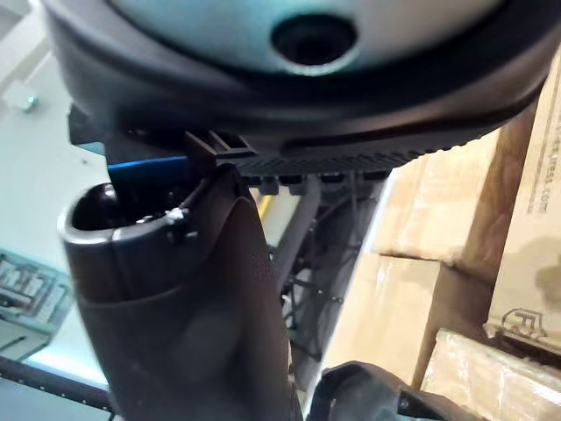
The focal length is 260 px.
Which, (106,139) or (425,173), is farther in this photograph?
(425,173)

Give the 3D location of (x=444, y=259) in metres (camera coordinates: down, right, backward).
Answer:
(0.037, 0.130, -0.220)

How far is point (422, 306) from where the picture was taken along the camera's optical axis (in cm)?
21.2

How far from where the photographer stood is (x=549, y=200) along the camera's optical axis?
6.75 inches

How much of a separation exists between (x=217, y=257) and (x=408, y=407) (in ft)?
0.351

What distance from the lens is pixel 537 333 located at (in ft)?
0.501

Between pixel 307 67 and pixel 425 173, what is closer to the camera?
pixel 307 67

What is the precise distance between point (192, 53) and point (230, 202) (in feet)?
0.097

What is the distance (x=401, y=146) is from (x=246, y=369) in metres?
0.065

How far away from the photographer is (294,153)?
0.068 m

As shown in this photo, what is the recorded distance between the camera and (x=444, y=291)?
0.212 metres

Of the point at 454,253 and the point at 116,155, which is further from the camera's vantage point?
the point at 454,253

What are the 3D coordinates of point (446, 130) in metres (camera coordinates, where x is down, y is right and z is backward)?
(-0.018, 0.034, -0.057)

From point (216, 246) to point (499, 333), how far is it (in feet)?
0.674

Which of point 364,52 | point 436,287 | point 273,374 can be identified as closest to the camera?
point 364,52

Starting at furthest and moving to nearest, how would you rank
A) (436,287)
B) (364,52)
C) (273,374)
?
(436,287)
(273,374)
(364,52)

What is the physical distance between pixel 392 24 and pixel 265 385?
0.274 feet

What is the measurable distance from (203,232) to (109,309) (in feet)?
0.069

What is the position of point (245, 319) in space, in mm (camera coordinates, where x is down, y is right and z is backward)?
(25, -10, -63)

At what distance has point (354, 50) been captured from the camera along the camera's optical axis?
4.5 centimetres

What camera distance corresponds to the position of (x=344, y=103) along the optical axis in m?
0.052

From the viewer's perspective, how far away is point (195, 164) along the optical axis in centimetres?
5.8

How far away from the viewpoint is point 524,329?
15.9 centimetres
